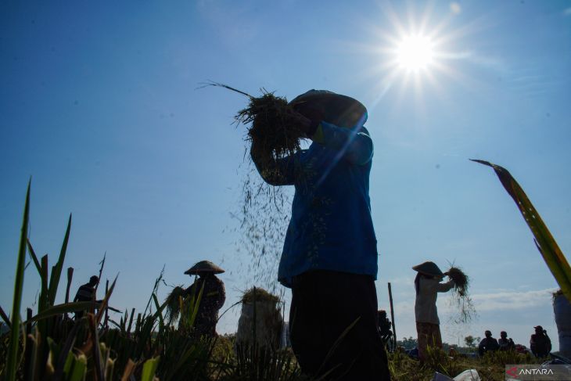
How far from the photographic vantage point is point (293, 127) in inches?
109

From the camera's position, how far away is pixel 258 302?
6090 mm

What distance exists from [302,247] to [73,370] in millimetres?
1887

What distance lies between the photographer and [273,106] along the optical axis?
9.17 ft

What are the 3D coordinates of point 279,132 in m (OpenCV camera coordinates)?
(-0.04, -0.40, 2.79)

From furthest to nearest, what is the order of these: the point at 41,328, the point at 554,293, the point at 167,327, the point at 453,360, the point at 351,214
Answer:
the point at 554,293
the point at 453,360
the point at 351,214
the point at 167,327
the point at 41,328

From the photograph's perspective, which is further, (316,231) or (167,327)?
(316,231)

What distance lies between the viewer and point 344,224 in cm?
240

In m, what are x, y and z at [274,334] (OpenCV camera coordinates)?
(-0.05, 0.68, 1.90)

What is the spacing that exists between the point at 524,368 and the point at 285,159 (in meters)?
2.53

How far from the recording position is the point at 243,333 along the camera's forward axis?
6195mm

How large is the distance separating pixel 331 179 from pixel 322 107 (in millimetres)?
635

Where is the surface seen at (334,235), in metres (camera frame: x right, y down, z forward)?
(0.29, 0.26, 2.38)

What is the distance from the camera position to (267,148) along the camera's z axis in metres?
2.85

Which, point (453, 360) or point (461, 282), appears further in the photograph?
point (461, 282)

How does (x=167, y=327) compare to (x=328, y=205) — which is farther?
(x=328, y=205)

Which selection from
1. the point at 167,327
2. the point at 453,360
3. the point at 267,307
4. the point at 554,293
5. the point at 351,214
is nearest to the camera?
the point at 167,327

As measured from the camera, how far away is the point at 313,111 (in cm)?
282

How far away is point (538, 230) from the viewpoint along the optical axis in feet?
1.46

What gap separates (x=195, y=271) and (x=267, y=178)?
14.4ft

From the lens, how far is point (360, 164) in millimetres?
2561

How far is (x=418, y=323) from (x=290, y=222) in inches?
204

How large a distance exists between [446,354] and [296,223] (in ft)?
12.7
